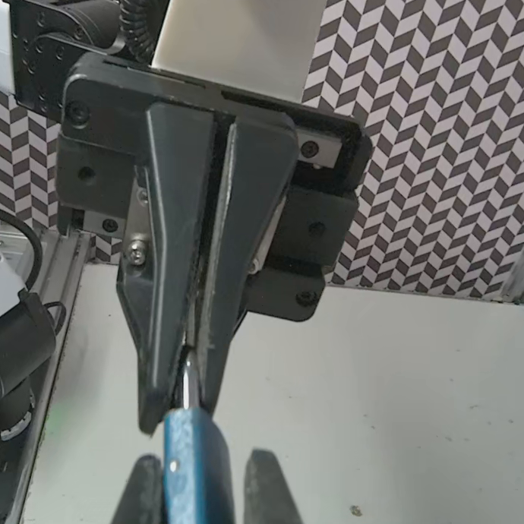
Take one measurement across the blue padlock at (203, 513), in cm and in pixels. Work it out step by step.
Real span ~ 1.0 cm
Edge pixels: (165, 513), (233, 513)
Span in the image = 233 - 165 = 68 px
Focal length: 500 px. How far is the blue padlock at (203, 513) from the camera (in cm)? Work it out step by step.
Distance = focal length * real span / span in the image = 500 * 1.0 / 68 = 7.4 cm
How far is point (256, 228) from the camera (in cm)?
12.3
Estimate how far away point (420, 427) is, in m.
0.60
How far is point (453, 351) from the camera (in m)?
0.71
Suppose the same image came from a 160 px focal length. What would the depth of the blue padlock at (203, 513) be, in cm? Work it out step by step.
Distance = focal length * real span / span in the image = 160 * 1.0 / 68 = 2.4 cm
